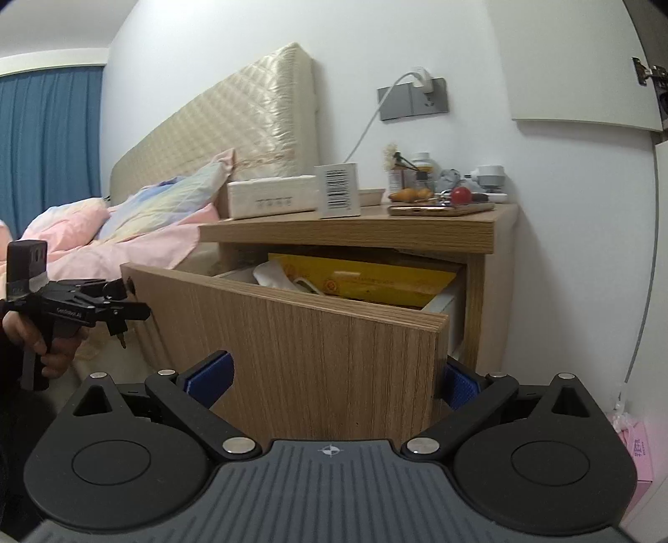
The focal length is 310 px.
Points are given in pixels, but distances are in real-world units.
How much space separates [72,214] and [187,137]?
0.507m

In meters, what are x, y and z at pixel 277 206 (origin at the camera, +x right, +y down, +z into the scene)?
(-0.084, -0.112, 0.453)

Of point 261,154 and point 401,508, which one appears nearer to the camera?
point 401,508

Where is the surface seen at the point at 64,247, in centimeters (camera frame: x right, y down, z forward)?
(-88.4, -11.2, 74.2)

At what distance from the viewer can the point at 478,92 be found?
0.513m

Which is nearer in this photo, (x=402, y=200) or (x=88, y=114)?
(x=402, y=200)

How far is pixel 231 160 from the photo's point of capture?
0.785m

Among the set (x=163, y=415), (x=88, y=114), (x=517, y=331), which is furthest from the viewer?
(x=88, y=114)

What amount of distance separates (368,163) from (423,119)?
179 millimetres

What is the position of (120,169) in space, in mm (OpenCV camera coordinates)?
(-1278, -669, 1469)

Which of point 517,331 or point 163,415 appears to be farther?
point 517,331

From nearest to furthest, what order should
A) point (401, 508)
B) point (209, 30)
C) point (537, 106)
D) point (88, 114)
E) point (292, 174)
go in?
point (401, 508)
point (537, 106)
point (292, 174)
point (209, 30)
point (88, 114)

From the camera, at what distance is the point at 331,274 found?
353mm

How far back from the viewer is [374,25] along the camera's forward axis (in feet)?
1.916

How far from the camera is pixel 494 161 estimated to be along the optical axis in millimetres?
544

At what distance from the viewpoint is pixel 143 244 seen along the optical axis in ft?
1.576

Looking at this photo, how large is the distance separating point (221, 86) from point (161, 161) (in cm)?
46.6

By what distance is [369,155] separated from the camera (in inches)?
28.02

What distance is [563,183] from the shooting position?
1.529ft

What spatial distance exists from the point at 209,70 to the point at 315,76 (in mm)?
561

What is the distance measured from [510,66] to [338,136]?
46.4 centimetres

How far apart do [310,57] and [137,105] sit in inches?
56.25

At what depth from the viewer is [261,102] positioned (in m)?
0.712
